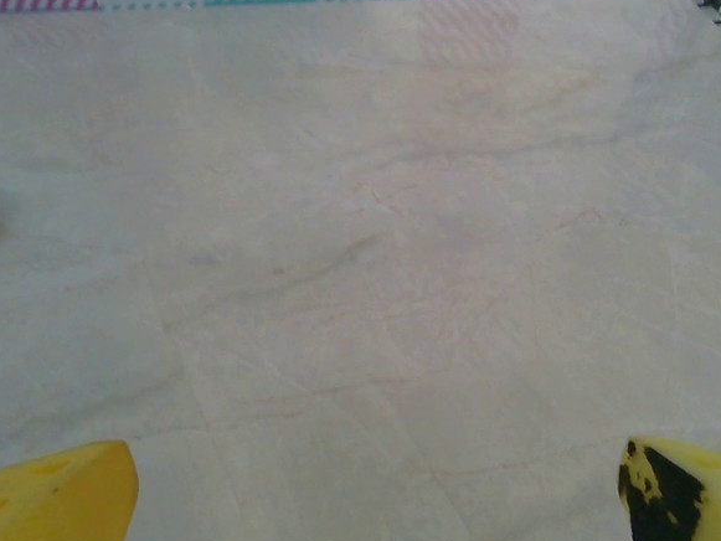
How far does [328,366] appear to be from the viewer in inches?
6.98

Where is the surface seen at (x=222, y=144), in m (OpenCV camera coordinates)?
(-0.074, -0.067, 0.264)

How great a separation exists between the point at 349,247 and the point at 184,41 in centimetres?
22.8

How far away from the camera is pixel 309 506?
0.147 metres

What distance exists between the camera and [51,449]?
0.161 m

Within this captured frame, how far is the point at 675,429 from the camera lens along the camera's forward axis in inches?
6.19

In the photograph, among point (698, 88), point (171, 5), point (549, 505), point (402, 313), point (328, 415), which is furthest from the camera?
point (171, 5)

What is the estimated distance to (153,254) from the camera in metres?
0.214

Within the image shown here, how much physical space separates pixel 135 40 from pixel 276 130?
0.518 ft

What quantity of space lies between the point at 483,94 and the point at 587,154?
73 millimetres

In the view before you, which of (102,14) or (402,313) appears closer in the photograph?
(402,313)

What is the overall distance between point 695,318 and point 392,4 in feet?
0.996

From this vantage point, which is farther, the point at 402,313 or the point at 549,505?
the point at 402,313

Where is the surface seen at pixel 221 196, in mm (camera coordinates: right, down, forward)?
(-67, -36, 237)

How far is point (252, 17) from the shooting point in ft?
1.183

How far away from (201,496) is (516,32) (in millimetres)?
336

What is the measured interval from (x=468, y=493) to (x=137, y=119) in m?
0.260

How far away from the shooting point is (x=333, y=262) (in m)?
0.208

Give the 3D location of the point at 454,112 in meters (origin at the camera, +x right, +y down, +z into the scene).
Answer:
(0.053, -0.089, 0.276)

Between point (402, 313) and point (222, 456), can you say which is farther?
point (402, 313)

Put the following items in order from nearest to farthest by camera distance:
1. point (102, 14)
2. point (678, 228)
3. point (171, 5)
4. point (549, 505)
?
1. point (549, 505)
2. point (678, 228)
3. point (102, 14)
4. point (171, 5)

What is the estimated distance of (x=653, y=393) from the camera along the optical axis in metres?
0.165

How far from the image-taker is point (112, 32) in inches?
13.87
